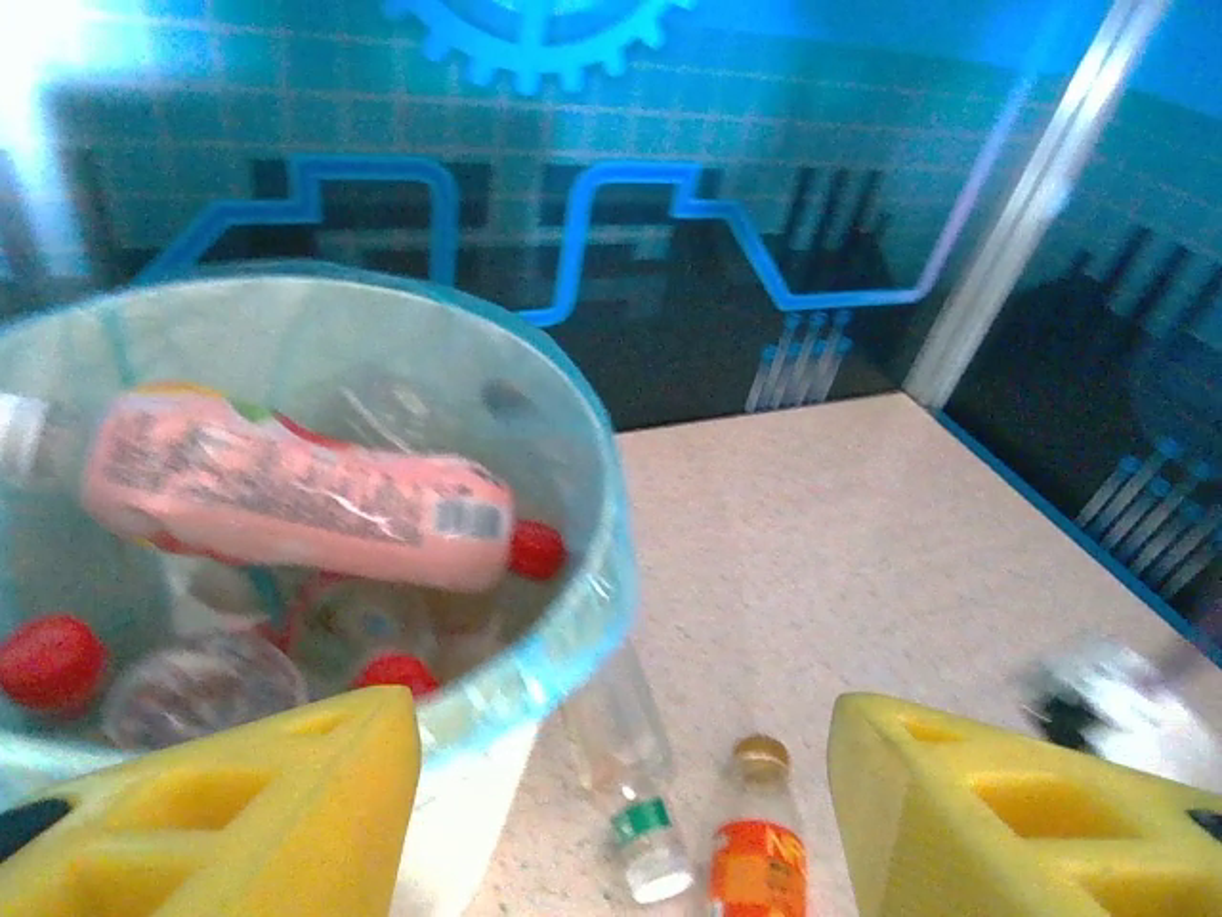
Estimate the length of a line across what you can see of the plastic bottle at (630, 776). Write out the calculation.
Real size: about 6.1 cm
Edge pixels: (589, 791), (671, 763)
Size in pixels = sqrt((671 - 589)^2 + (791 - 763)^2) = 87 px
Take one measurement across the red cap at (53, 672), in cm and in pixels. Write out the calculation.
Real size: about 3.3 cm
Edge pixels: (53, 616), (53, 711)
Size in pixels = 711 - 616 = 95 px
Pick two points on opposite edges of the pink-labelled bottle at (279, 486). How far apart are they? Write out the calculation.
Real size: about 5.8 cm
Edge pixels: (261, 562), (295, 424)
Size in pixels = sqrt((295 - 261)^2 + (562 - 424)^2) = 142 px
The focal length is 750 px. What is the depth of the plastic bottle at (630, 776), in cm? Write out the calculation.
Distance = focal length * real size / size in pixels = 750 * 6.1 / 87 = 52.6 cm
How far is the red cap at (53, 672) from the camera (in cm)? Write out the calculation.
Distance = focal length * real size / size in pixels = 750 * 3.3 / 95 = 26.1 cm
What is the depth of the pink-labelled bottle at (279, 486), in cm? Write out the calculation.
Distance = focal length * real size / size in pixels = 750 * 5.8 / 142 = 30.6 cm
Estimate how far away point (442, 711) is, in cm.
21.5
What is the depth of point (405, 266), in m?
0.596
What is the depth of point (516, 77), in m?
0.539
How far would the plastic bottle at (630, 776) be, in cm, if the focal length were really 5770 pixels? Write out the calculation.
Distance = focal length * real size / size in pixels = 5770 * 6.1 / 87 = 404.6 cm
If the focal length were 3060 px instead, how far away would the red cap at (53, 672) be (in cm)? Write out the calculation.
Distance = focal length * real size / size in pixels = 3060 * 3.3 / 95 = 106.3 cm
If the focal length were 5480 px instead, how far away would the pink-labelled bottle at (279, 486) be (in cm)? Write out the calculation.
Distance = focal length * real size / size in pixels = 5480 * 5.8 / 142 = 223.8 cm
